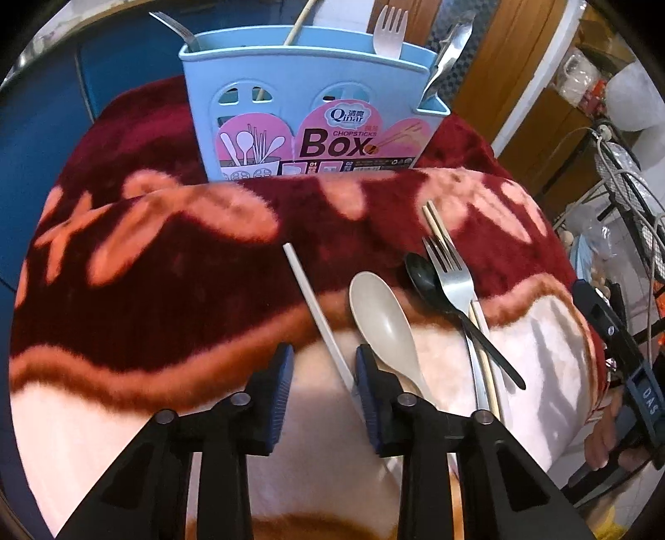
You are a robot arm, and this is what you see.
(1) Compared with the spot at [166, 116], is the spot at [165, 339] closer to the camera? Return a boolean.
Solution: True
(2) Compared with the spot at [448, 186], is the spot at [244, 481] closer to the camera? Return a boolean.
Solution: True
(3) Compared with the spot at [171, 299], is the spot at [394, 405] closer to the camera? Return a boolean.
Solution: True
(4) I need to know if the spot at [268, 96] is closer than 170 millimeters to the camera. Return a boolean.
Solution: True
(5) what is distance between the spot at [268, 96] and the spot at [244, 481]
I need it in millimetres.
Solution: 170
